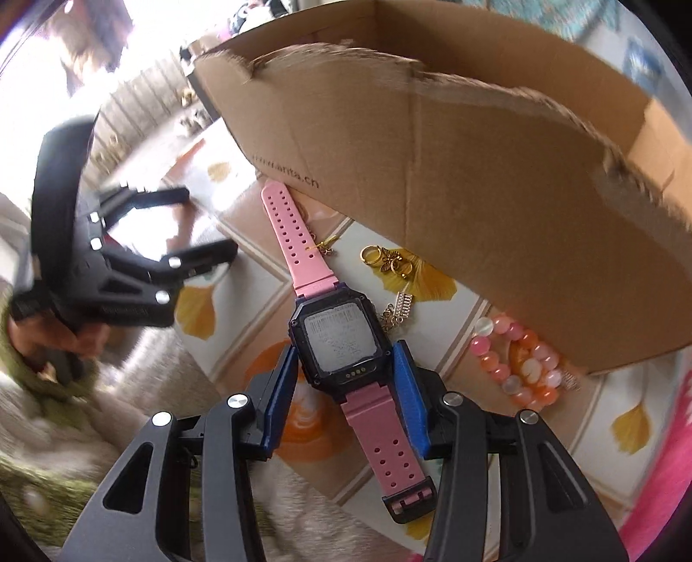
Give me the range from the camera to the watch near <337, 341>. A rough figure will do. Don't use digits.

Twelve centimetres.

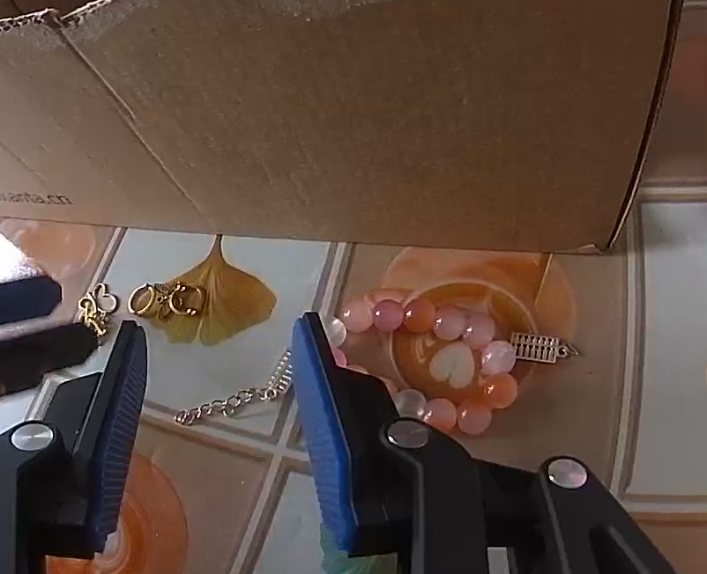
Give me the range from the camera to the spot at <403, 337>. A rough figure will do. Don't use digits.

Seventeen centimetres.

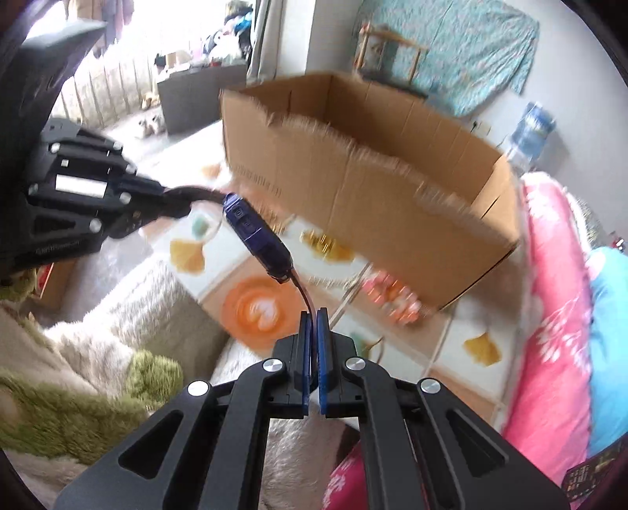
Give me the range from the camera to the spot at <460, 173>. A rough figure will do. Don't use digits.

Thirty-two centimetres.

